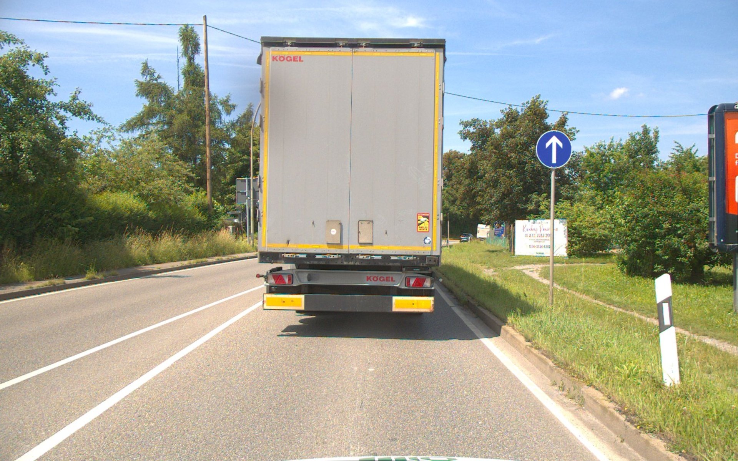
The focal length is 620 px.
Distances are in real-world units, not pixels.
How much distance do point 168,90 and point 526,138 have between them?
22.7m

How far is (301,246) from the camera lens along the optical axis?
28.0ft

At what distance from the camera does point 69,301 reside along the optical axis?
1232cm

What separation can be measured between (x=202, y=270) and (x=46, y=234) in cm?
508

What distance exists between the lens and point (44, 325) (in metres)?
9.44

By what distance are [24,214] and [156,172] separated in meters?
9.60

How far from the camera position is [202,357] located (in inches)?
281

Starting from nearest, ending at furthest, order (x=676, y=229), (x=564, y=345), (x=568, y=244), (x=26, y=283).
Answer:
(x=564, y=345) → (x=26, y=283) → (x=676, y=229) → (x=568, y=244)

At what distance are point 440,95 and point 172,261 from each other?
58.9ft

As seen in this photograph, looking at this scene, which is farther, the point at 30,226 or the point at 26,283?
the point at 30,226

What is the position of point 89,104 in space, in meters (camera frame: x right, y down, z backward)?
(-7.75, -3.17, -16.85)

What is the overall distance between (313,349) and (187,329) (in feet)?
7.76

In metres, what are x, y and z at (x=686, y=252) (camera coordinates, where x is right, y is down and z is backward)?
(8.83, 0.71, -17.57)

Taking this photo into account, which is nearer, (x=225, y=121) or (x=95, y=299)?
(x=95, y=299)

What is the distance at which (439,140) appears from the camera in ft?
27.8

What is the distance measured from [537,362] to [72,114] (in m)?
14.8

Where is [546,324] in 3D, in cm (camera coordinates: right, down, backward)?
(228, 123, -826)

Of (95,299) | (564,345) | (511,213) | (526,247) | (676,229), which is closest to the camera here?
(564,345)

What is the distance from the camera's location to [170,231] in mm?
27421

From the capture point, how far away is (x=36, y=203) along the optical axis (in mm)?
17587

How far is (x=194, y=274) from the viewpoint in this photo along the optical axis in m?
19.5

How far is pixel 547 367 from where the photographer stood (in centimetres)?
684

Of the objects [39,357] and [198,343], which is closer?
[39,357]
